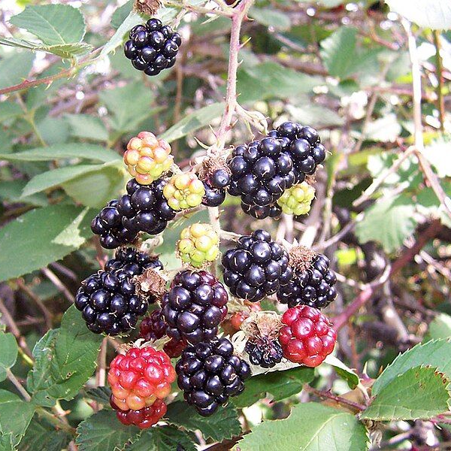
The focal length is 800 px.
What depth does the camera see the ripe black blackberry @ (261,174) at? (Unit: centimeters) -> Looks like 21.0 cm.
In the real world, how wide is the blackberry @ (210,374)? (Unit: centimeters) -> The blackberry @ (210,374): about 1.8 cm.
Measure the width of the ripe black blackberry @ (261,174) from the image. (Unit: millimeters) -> Approximately 19 mm.
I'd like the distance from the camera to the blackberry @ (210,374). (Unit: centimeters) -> Approximately 21.1 cm.
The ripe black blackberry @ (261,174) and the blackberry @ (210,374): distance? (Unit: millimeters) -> roughly 54 mm
